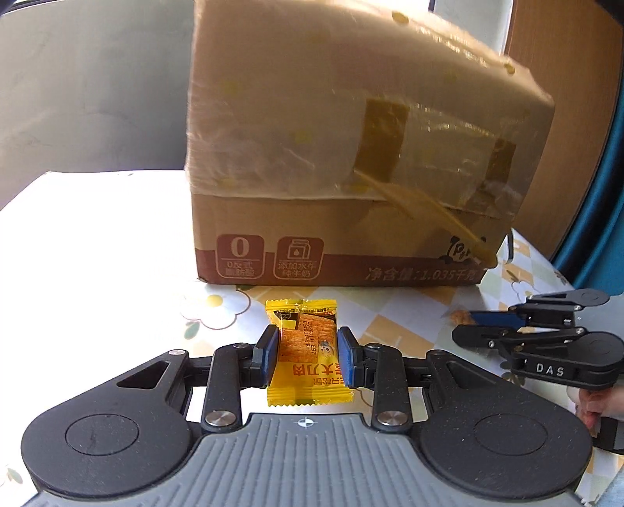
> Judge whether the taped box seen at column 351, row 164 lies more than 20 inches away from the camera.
no
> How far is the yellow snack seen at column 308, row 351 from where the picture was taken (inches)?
about 5.5 inches
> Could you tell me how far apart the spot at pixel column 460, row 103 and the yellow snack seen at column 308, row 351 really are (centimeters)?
about 18.2 centimeters
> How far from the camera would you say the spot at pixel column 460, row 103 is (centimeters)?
about 15.5 centimeters
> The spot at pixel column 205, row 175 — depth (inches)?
about 6.6 inches
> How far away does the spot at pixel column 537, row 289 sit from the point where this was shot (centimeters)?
about 30.8 centimeters
